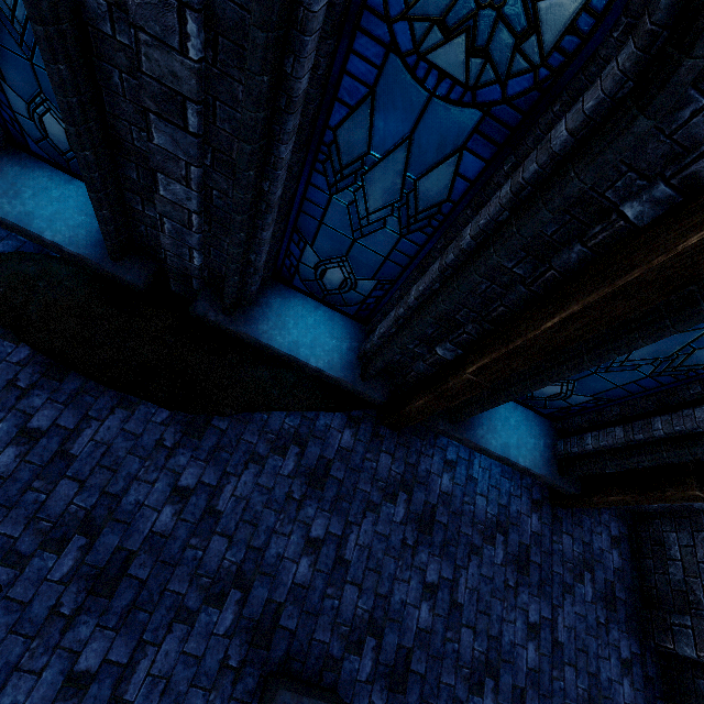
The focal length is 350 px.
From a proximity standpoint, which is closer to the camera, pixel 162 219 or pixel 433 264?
pixel 433 264

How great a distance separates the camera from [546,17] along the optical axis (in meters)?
1.83

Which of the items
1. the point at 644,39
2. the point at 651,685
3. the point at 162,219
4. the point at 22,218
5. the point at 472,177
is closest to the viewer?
the point at 644,39

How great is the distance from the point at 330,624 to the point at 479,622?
1.84 meters

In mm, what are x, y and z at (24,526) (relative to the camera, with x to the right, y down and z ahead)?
(-2871, 1529, 3088)

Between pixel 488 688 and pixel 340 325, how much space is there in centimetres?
439

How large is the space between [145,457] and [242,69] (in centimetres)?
349

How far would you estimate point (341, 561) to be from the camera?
12.7 feet

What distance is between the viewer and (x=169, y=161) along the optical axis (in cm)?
271

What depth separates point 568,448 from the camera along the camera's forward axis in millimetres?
4578

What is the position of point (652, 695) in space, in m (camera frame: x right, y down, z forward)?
(3.87, 4.43, 4.53)

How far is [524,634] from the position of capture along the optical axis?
4266 millimetres

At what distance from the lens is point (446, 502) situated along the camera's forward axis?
4.62m

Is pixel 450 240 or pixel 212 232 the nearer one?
pixel 450 240

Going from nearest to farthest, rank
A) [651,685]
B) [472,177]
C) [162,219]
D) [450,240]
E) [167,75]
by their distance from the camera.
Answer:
[167,75], [472,177], [450,240], [162,219], [651,685]

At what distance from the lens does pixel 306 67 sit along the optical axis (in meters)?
2.00

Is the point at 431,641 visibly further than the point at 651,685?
No

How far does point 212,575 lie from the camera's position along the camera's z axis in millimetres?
3418

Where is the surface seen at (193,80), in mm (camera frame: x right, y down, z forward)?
(-979, -1670, 2168)

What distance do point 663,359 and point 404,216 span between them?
290 centimetres

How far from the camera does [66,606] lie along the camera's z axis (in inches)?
117

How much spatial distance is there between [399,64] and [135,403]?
3.87 metres

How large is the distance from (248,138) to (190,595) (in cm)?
386
